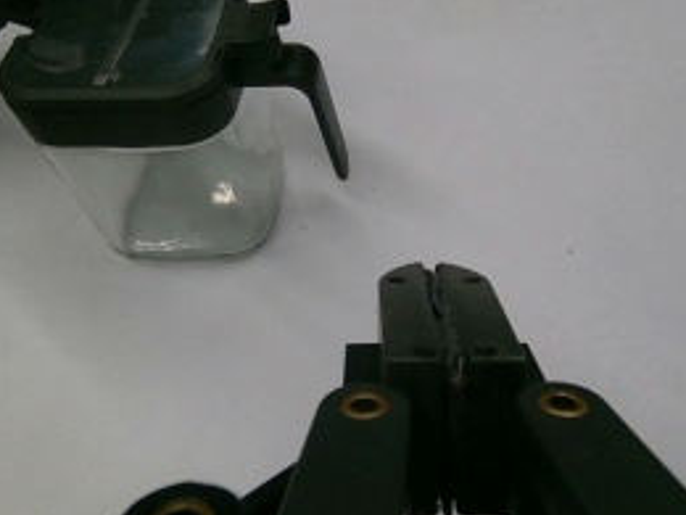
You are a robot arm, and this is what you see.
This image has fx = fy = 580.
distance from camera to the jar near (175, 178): 0.216 metres.
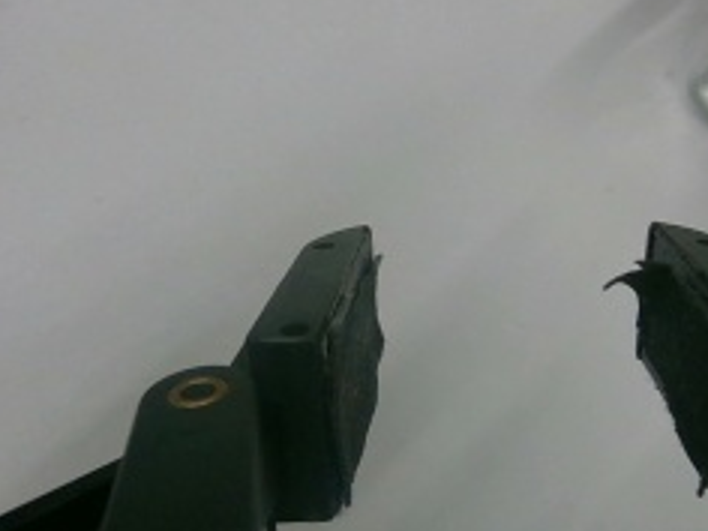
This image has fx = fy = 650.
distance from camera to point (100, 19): 0.221 metres.
